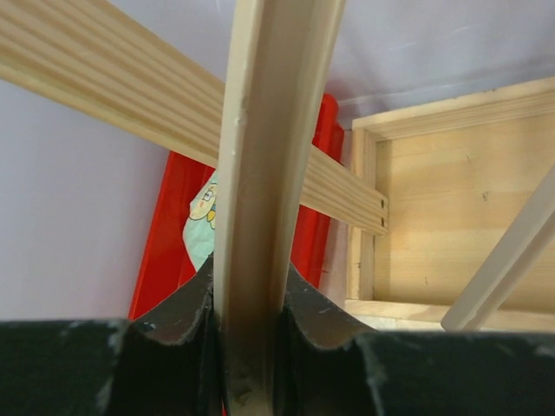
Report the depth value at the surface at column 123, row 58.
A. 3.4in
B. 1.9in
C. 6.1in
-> C
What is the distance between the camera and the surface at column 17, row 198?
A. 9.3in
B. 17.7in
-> B
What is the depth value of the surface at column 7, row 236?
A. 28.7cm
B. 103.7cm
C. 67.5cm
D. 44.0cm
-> D
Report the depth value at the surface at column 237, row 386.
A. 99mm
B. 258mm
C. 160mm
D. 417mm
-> A
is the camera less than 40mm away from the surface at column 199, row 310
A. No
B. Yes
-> A
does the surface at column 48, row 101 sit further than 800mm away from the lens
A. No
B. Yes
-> A
